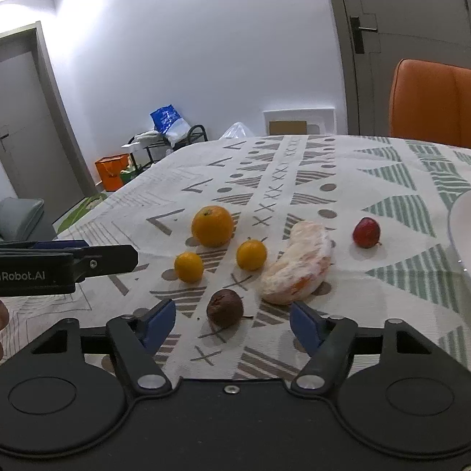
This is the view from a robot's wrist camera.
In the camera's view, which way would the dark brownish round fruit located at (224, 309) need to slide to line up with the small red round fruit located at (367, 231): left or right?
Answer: Right
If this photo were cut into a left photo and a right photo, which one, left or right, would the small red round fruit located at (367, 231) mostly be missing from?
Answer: Left
